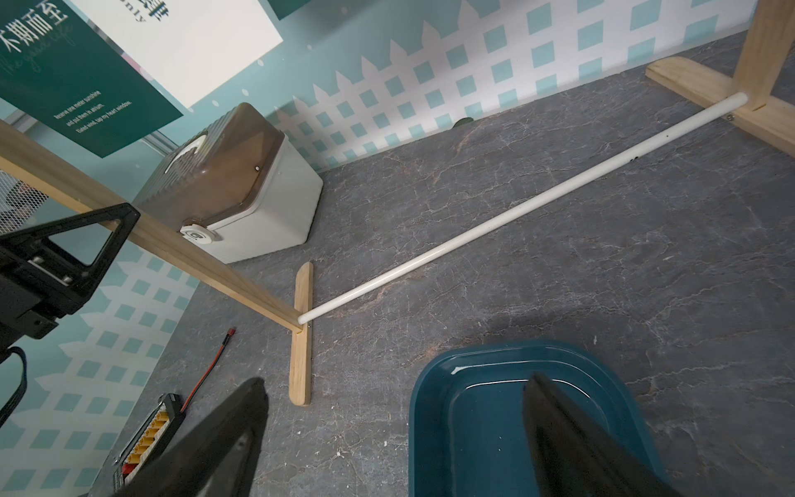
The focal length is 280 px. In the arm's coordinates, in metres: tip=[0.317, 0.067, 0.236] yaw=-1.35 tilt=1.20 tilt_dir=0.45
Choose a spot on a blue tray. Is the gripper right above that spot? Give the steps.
Blue tray: pixel (468, 440)
Spot straight below the gripper: (519, 451)
Error right in the image ≈ -0.044 m
Error up in the image ≈ 0.008 m
Image right, in the arm's axes = (cos(yaw), sin(yaw)) = (cos(-1.35), sin(-1.35)) = (0.219, -0.976)
Image up, in the arm's axes = (-sin(yaw), cos(yaw)) = (0.976, 0.219)
Move = error right × image right + error up × image up = -0.044 × (0.219, -0.976) + 0.008 × (0.976, 0.219) = (-0.002, 0.045) m
Goal = tip + move = (0.317, 0.067) + (-0.002, 0.045) = (0.315, 0.112) m
Length of the move = √((-0.002)² + 0.045²) = 0.045 m
Lined up (within 0.02 m)? 0.045 ≥ 0.02, so no
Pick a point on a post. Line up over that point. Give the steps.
Post: pixel (70, 178)
Spot straight below the gripper: (519, 451)
Error right in the image ≈ -0.266 m
Error up in the image ≈ 0.162 m
Image right, in the arm's axes = (cos(yaw), sin(yaw)) = (cos(-1.35), sin(-1.35)) = (0.219, -0.976)
Image up, in the arm's axes = (-sin(yaw), cos(yaw)) = (0.976, 0.219)
Move = error right × image right + error up × image up = -0.266 × (0.219, -0.976) + 0.162 × (0.976, 0.219) = (0.100, 0.295) m
Goal = tip + move = (0.317, 0.067) + (0.100, 0.295) = (0.417, 0.362) m
Length of the move = √(0.100² + 0.295²) = 0.311 m
Already lined up (within 0.02 m)? 0.311 ≥ 0.02, so no
